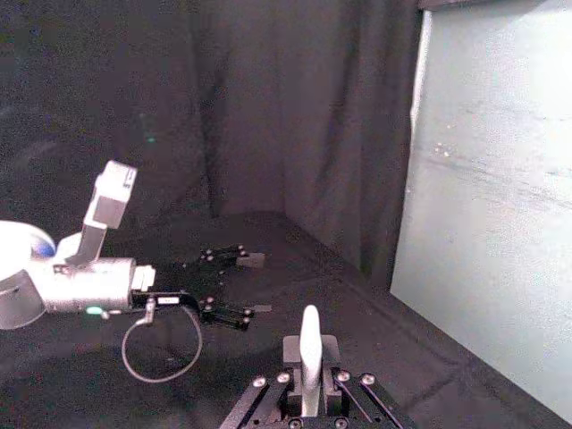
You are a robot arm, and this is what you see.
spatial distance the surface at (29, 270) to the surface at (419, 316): 51 cm
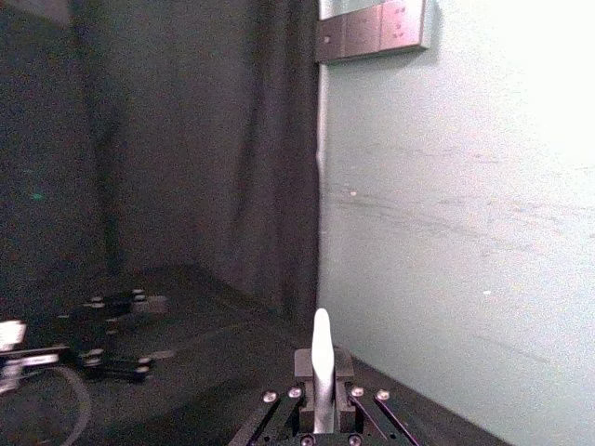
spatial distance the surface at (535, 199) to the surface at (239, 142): 61 cm
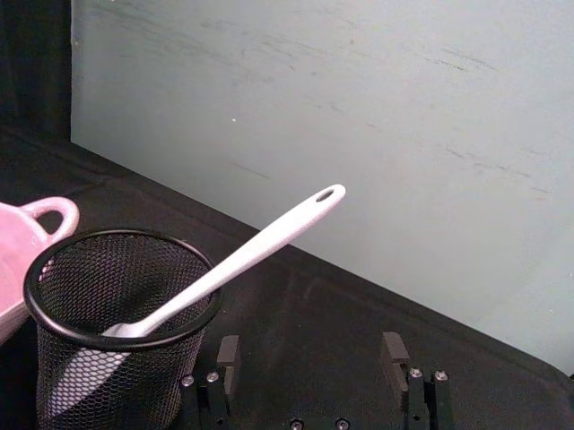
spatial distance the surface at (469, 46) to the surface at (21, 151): 67 cm
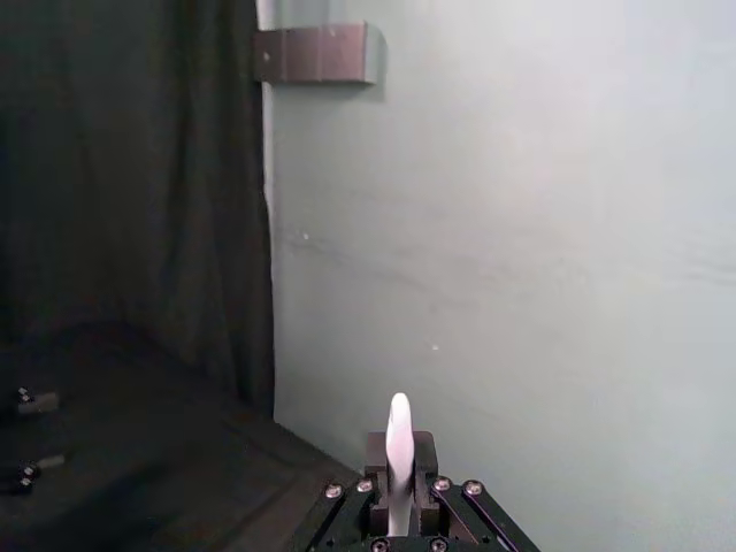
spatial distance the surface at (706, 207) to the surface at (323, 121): 61 cm
